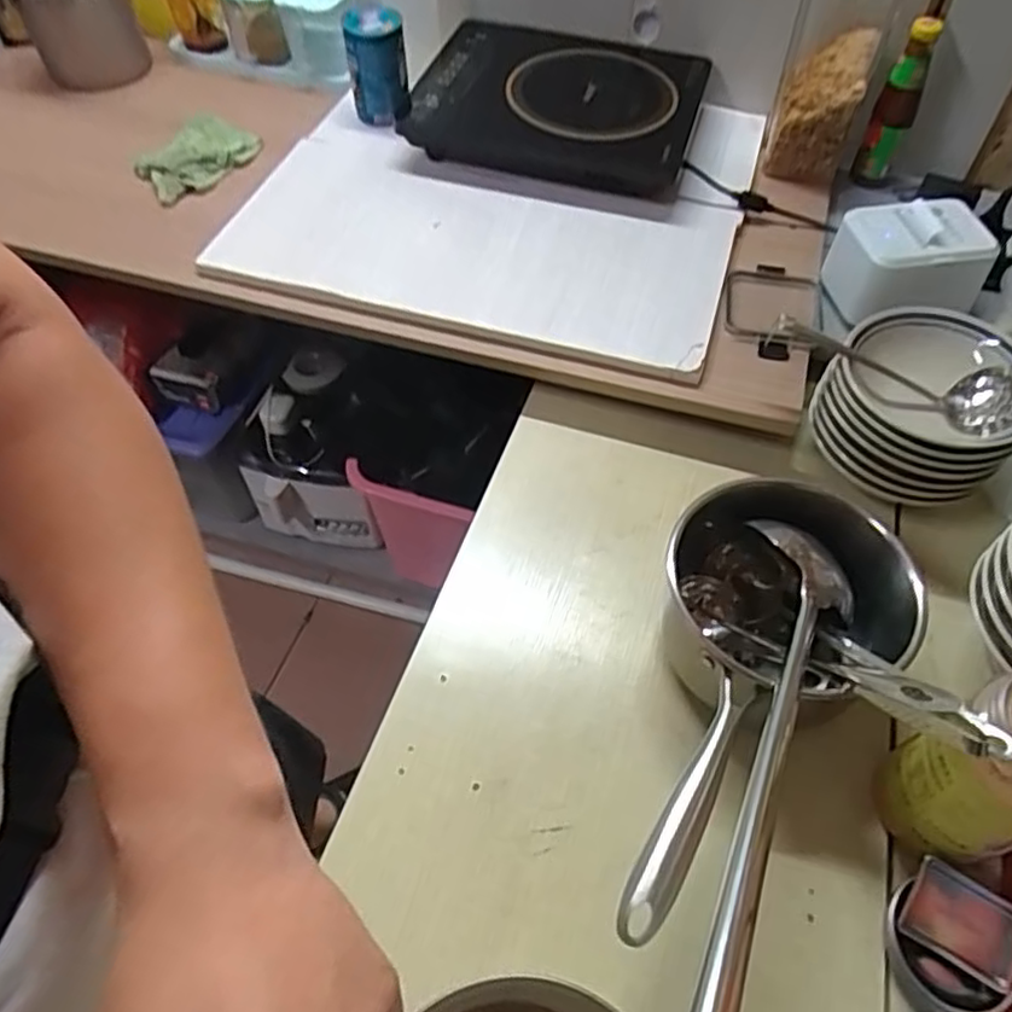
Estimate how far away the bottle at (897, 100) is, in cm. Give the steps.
Opposite edges: (932, 15), (865, 183)
Actual size ≈ 21.7 cm
Apparent size = √((932 − 865)² + (183 − 15)²) = 181 px
Focal length ≈ 760 px
Depth = focal length × actual size / apparent size = 760 × 21.7 / 181 = 91.1 cm
